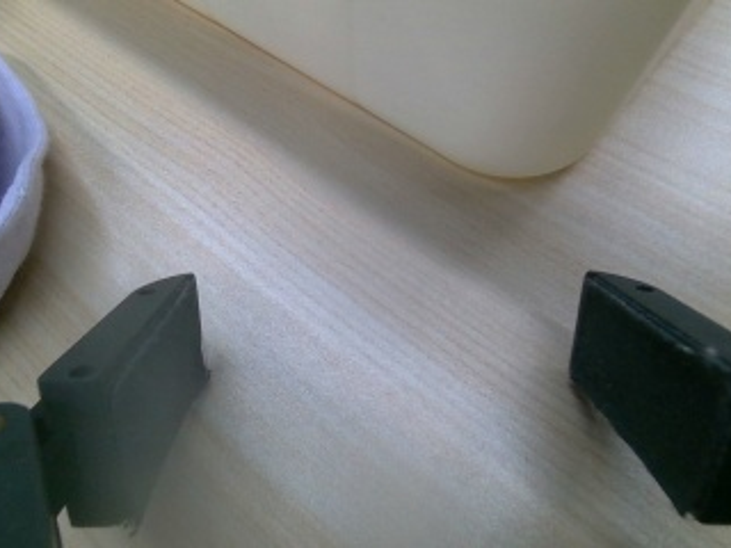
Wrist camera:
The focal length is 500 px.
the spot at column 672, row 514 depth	9.1cm
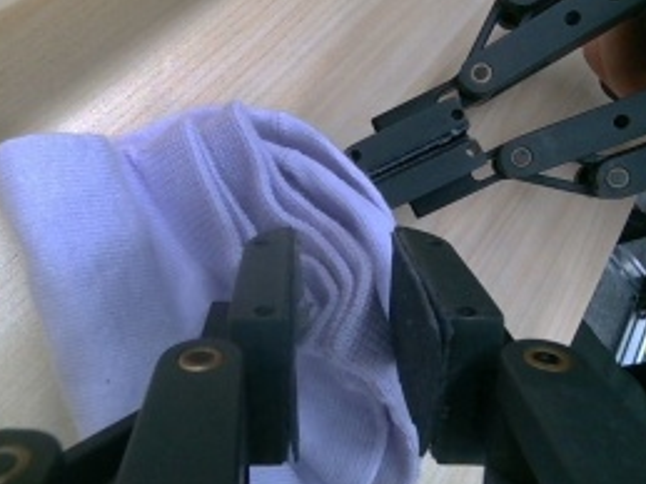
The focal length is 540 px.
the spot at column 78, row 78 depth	12.9cm
